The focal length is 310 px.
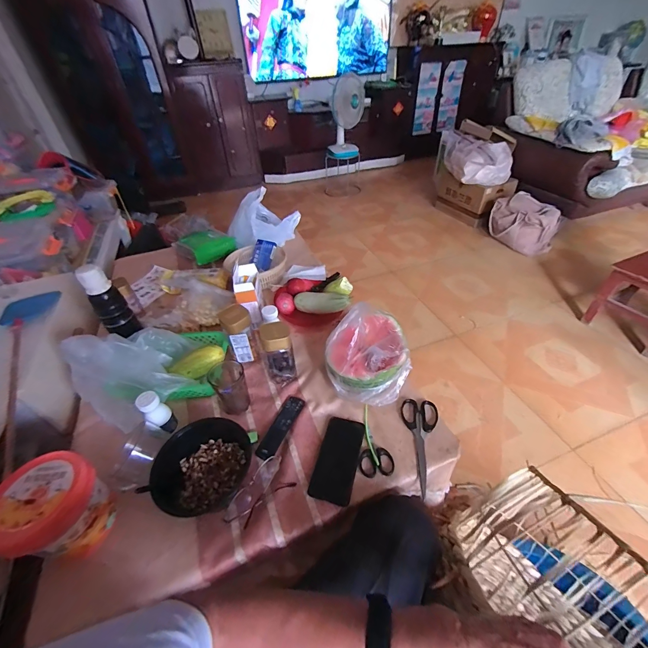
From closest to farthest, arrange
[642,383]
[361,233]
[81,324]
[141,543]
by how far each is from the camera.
[141,543]
[81,324]
[642,383]
[361,233]

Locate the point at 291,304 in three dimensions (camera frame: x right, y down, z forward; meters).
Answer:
(-0.094, -0.057, 0.901)

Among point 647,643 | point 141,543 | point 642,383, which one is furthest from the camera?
point 642,383

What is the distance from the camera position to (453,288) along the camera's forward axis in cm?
164.7

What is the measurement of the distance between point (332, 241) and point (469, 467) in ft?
4.672

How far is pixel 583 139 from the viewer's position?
1.667 meters

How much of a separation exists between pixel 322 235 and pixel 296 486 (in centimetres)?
165.6

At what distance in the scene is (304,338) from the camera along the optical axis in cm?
85.5

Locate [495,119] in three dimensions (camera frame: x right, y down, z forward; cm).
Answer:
(120.2, -142.9, 219.5)

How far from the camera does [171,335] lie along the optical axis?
772mm

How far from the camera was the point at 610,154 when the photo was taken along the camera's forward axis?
5.554 feet

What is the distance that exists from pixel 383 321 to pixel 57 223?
47.30 inches

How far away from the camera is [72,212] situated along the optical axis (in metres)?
1.238

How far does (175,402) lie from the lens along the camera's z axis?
0.694 metres

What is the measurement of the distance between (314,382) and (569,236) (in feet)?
7.128

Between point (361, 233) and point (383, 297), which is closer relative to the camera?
point (383, 297)

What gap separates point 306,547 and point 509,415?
878mm

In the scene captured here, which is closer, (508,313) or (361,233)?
(508,313)

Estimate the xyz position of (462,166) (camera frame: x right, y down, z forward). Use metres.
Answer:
(0.893, -1.013, 2.022)

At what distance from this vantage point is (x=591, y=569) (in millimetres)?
710

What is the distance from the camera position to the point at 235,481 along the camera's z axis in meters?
0.554

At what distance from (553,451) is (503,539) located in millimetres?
470

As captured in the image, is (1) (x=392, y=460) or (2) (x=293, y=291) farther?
(2) (x=293, y=291)
